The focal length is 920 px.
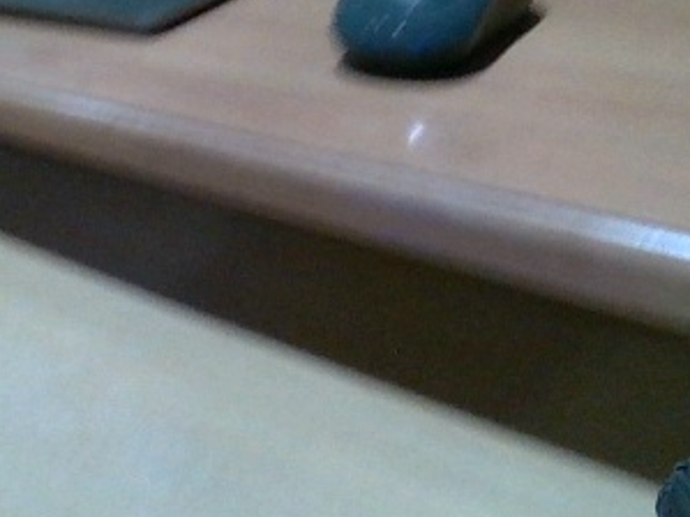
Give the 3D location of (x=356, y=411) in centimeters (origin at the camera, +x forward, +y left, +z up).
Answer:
(32.6, -0.3, -5.4)

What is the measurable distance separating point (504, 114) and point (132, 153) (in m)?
0.128

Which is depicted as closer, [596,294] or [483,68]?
[596,294]

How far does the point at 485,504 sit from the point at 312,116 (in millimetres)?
138

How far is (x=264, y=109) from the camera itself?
323mm

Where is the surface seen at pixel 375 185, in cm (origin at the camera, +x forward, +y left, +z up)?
(28.0, -0.8, 2.1)

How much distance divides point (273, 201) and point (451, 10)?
99mm

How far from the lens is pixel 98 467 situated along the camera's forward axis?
11.95 inches

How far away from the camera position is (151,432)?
31.8 cm

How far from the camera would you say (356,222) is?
0.283 metres

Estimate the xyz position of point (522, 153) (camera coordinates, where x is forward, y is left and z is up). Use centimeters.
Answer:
(29.5, -5.3, 3.2)

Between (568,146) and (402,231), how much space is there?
0.201 ft

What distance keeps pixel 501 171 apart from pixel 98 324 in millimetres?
181

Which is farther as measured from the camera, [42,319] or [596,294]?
[42,319]

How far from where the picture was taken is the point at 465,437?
31.4cm

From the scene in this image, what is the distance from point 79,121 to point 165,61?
5.2 cm

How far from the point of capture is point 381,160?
29.1 cm

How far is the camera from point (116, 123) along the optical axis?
323mm

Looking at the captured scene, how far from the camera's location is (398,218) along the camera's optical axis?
27.7 cm

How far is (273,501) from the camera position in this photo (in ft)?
0.954
